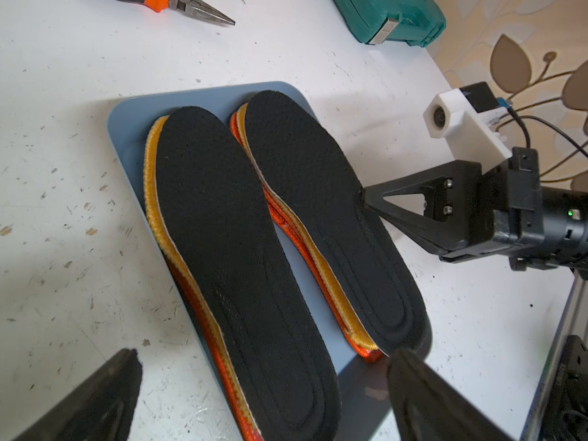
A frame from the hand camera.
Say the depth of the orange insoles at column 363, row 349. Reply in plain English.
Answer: The depth is 0.227 m.
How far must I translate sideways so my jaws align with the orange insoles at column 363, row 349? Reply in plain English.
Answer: That's 0.084 m right.
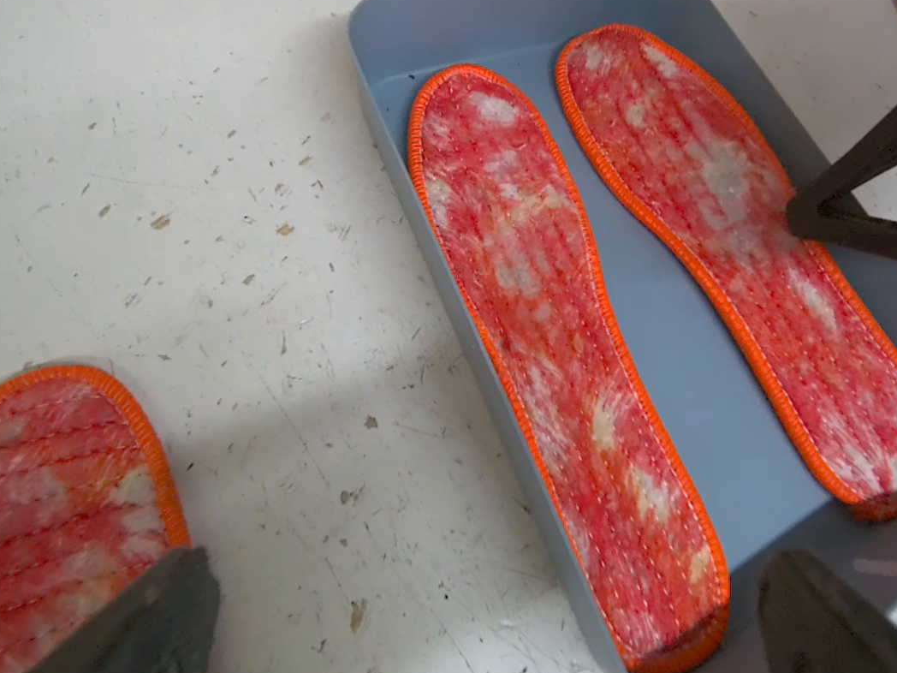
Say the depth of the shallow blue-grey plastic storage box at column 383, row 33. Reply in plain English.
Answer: The depth is 0.255 m.
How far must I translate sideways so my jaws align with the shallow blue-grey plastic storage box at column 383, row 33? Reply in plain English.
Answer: That's 0.048 m left.
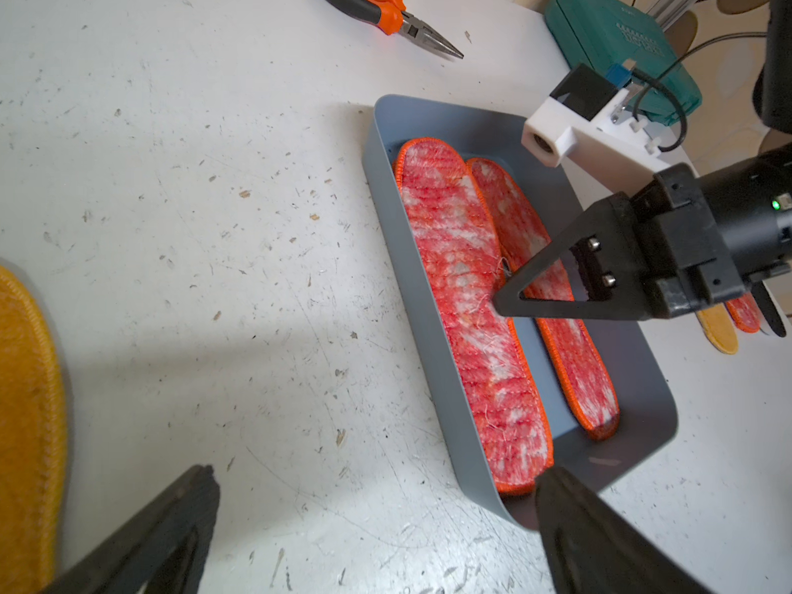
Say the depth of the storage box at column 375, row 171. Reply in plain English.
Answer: The depth is 0.238 m.
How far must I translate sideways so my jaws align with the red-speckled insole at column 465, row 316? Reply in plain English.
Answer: That's 0.057 m right.
